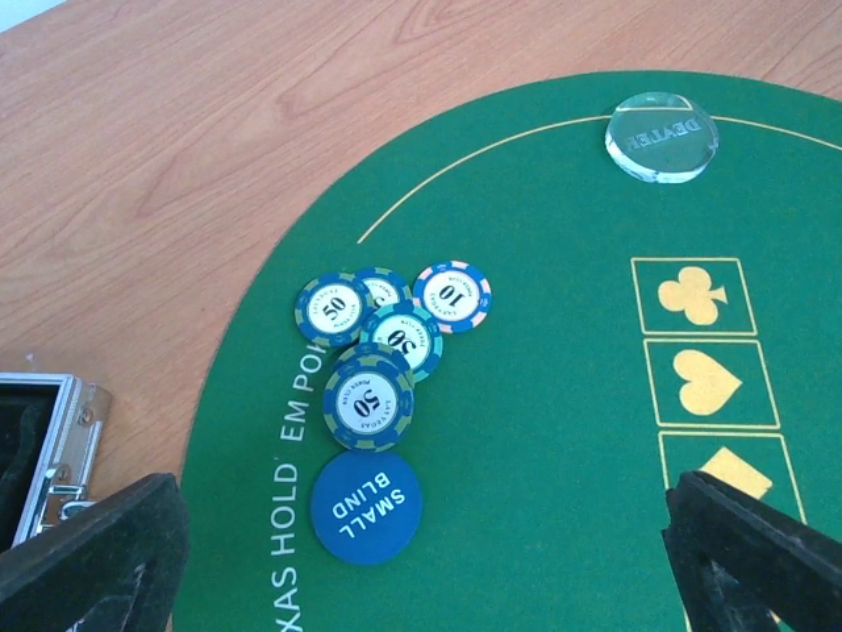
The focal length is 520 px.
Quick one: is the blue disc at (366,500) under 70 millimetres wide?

Yes

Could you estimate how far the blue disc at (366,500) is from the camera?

223 millimetres, roughly.

